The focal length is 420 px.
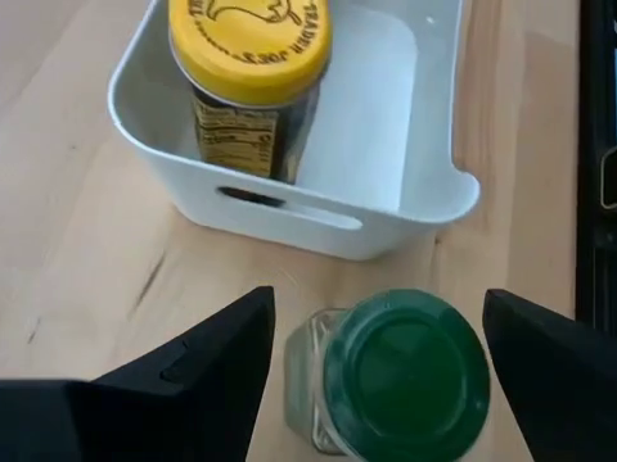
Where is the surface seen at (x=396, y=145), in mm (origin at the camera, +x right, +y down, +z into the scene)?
(55, -53, 255)

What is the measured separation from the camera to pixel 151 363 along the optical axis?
0.218ft

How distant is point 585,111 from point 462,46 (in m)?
0.10

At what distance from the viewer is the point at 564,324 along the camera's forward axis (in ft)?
0.26

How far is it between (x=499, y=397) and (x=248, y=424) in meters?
0.18

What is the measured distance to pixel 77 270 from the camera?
0.20 metres

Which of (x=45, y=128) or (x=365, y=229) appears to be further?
(x=45, y=128)

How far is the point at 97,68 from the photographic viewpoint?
242 mm

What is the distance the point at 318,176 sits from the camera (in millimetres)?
237

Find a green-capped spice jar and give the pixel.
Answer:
(399,372)

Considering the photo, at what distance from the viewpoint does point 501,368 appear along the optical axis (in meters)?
0.09

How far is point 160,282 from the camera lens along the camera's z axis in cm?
20.8

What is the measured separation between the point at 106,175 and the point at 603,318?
29.2cm

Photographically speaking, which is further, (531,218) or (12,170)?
(531,218)

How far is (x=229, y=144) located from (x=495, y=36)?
0.26 metres

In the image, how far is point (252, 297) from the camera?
0.10 metres

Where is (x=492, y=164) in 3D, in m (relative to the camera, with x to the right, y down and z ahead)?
(0.122, -0.044, 0.267)

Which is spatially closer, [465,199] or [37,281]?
[465,199]
